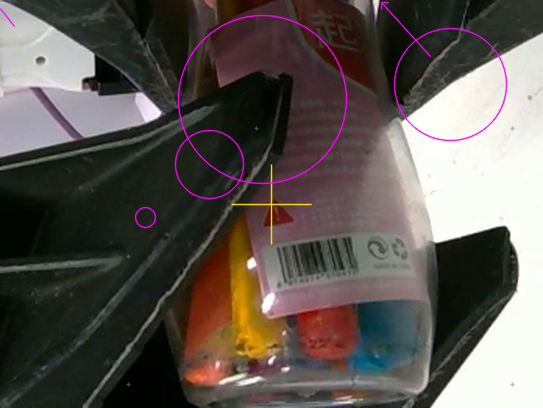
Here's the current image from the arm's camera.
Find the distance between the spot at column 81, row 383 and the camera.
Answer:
approx. 9.1 centimeters
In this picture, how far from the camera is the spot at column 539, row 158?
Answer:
approx. 32.0 centimeters
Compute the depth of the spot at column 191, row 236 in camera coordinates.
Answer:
approx. 8.7 centimeters
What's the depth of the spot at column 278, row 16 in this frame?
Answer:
approx. 10.9 centimeters
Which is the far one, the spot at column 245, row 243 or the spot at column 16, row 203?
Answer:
the spot at column 16, row 203
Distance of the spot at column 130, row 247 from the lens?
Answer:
approx. 9.1 centimeters
